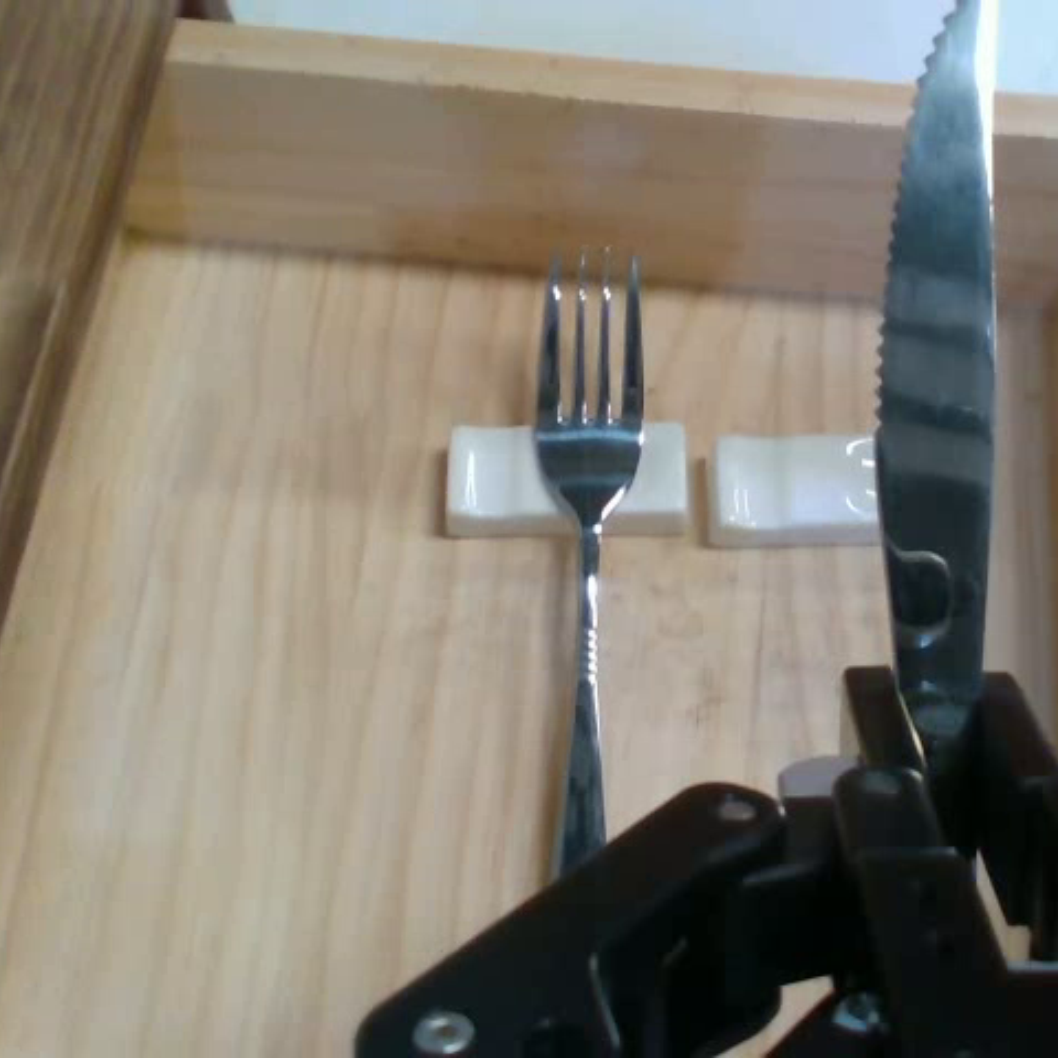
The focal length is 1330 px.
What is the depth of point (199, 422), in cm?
43.5
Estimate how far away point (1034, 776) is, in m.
0.147
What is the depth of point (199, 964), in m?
0.371
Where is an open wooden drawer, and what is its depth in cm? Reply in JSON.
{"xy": [644, 157], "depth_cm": 40.6}
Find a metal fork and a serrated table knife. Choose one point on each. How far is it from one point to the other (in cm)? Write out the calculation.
Metal fork: at (591, 486), depth ≈ 41.2 cm
Serrated table knife: at (937, 375), depth ≈ 16.1 cm
Difference across the image ≈ 6.1 cm
Depth difference = 41.2 - 16.1 = 25.1 cm
Straight-line distance = √(difference across the image² + depth difference²) = √(6.1² + 25.1²) = 25.8 cm
